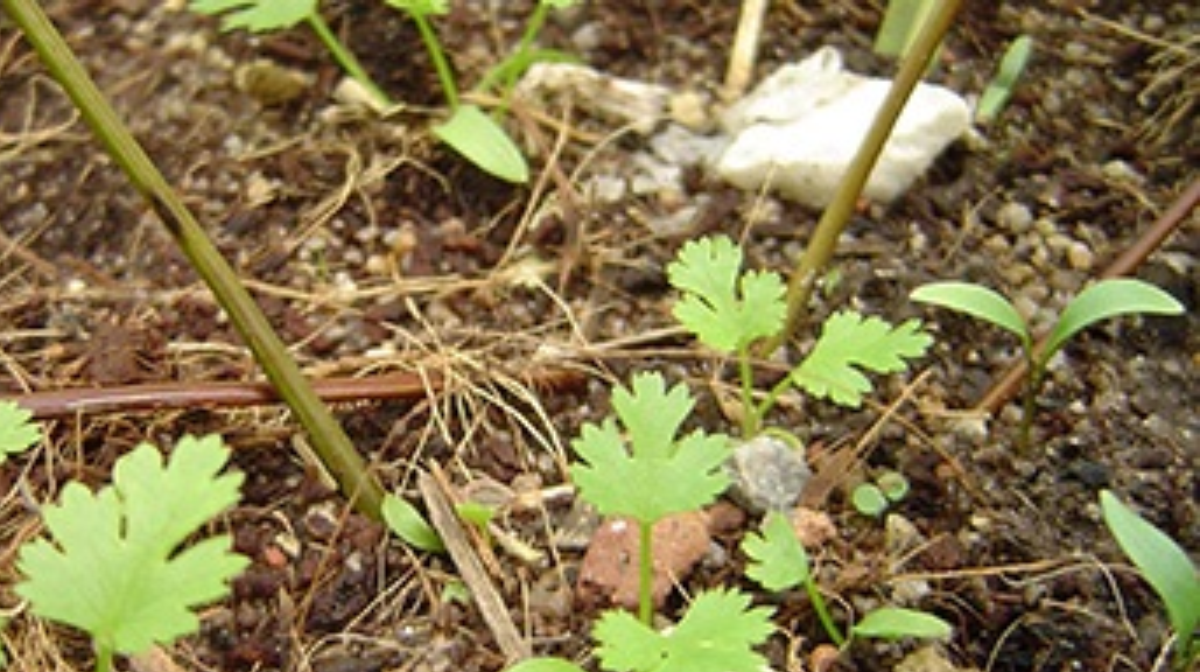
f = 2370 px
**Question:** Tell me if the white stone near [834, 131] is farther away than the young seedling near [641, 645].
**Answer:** yes

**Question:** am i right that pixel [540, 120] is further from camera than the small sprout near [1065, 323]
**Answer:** yes

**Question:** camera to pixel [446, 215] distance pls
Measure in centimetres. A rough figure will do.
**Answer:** 34 centimetres

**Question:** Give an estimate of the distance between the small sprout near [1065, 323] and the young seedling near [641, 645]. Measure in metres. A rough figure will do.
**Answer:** 0.07 metres

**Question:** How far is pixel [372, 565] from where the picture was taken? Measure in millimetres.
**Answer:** 297 millimetres

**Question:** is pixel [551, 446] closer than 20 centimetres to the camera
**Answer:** no

